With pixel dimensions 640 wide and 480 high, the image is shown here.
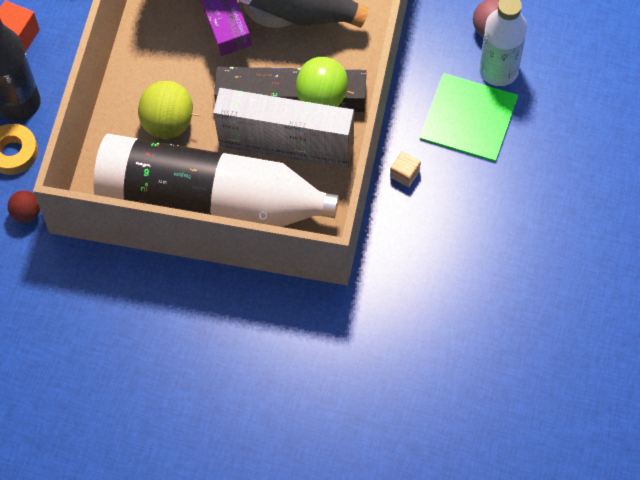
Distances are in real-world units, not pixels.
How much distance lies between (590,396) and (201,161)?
0.573m

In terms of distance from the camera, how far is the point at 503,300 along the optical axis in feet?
6.459

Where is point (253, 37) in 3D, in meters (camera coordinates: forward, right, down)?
(2.145, -0.093, -0.283)

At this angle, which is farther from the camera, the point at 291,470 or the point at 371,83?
the point at 371,83

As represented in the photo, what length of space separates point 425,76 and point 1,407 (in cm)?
72.4

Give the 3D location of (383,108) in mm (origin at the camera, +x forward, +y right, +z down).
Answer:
(2064, 85, -177)

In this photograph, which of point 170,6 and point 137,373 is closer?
point 137,373

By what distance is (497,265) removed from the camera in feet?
6.530

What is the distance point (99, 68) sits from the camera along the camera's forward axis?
209.0cm

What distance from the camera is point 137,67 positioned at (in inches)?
83.70

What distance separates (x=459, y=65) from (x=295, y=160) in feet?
0.889

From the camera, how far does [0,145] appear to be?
206.6 centimetres

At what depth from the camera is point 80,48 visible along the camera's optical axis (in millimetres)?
2002

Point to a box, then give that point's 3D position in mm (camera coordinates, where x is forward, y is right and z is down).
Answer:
(284, 127), at (1981, -46, -145)

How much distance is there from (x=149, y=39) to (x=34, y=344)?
0.473m

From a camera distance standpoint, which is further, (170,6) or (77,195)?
(170,6)

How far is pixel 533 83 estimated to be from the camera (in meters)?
2.109

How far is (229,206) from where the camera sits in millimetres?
1954
